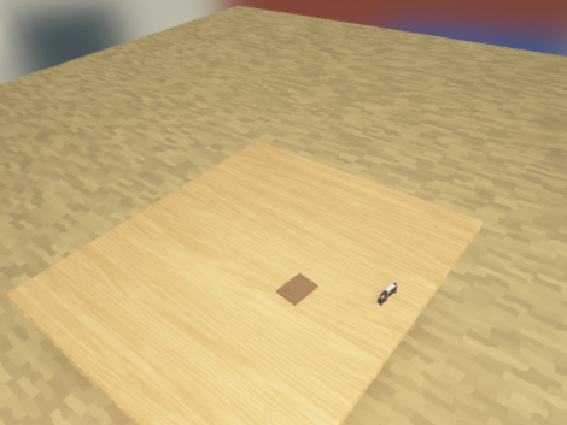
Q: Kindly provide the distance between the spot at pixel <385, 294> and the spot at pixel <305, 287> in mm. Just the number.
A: 202
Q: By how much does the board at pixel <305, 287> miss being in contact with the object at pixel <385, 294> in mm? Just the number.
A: 155
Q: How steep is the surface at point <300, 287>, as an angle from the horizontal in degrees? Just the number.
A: 0
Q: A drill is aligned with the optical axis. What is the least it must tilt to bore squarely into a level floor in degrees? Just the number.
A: 53
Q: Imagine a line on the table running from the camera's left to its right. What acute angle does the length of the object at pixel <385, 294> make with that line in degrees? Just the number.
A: 43
